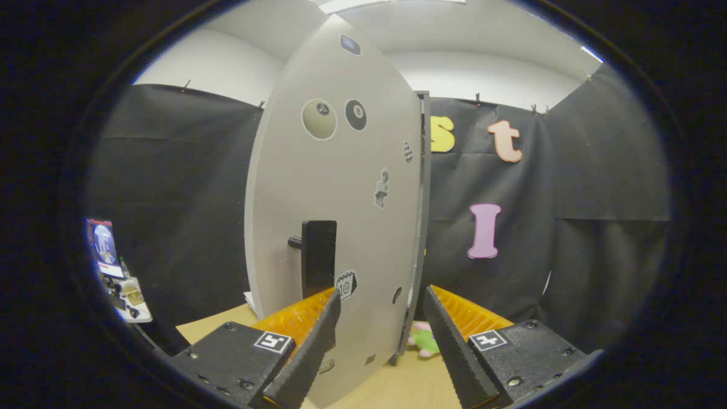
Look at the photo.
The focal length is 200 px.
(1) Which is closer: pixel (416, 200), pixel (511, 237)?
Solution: pixel (416, 200)
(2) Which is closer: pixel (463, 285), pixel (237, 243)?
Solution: pixel (463, 285)
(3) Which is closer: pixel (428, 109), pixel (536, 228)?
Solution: pixel (428, 109)
